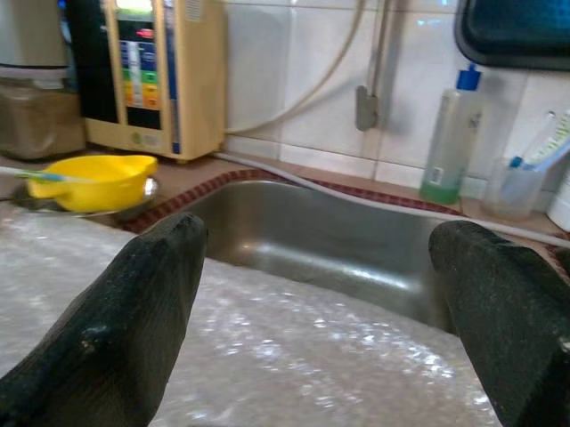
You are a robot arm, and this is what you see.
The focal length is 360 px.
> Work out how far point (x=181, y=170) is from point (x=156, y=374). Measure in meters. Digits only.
0.582
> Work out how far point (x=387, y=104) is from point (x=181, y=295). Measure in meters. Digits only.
0.598
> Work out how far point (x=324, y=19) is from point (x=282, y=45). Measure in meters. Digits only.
0.087
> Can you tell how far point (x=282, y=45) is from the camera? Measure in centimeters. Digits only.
64.2
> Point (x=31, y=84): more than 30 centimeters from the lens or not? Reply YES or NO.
YES.
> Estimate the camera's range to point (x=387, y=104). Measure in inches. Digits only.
23.9
